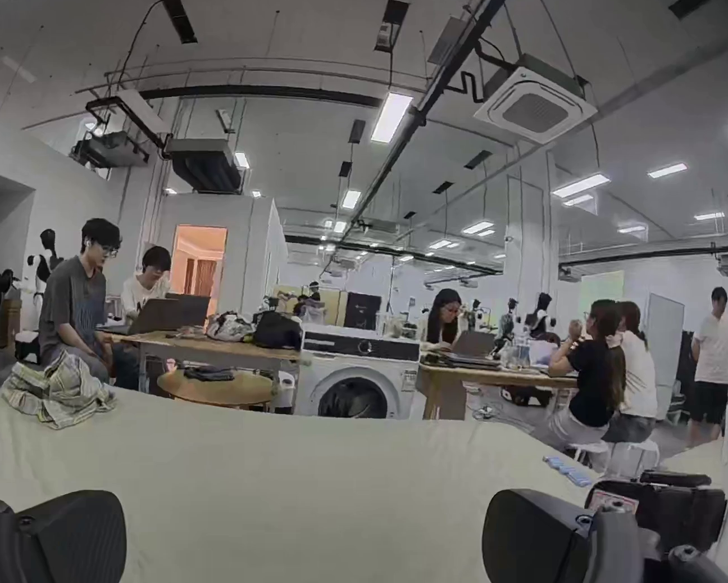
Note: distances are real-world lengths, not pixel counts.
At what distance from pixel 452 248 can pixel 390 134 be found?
4.992 meters

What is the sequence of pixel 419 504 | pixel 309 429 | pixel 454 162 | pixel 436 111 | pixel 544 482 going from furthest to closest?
pixel 454 162
pixel 436 111
pixel 309 429
pixel 544 482
pixel 419 504

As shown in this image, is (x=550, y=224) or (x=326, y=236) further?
(x=326, y=236)

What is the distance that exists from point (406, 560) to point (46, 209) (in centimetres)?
565.2

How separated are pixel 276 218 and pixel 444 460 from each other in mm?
6742

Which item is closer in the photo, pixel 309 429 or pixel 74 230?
pixel 309 429

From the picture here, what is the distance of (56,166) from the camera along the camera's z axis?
311.2 centimetres

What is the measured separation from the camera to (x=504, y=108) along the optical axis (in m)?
2.933

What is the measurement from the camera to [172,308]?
144.1cm

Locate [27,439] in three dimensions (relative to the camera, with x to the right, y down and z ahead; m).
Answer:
(-0.740, 0.312, 0.377)

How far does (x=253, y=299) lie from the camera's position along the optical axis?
605.2 cm

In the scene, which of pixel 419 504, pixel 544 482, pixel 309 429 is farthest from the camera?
pixel 309 429

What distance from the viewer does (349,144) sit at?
7508 millimetres

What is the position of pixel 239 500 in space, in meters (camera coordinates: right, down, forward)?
(-0.221, 0.390, 0.477)

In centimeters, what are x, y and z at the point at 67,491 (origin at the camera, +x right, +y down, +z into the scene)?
(-50.5, 33.8, 30.7)

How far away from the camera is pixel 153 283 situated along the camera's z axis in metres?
1.923

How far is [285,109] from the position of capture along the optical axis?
611.4cm

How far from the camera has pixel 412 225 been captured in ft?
28.643

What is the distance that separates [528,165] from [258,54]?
5806 millimetres

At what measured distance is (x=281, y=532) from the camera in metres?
0.413

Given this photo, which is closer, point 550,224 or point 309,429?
point 309,429

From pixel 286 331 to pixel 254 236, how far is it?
508.5cm

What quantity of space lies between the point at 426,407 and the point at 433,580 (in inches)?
49.99
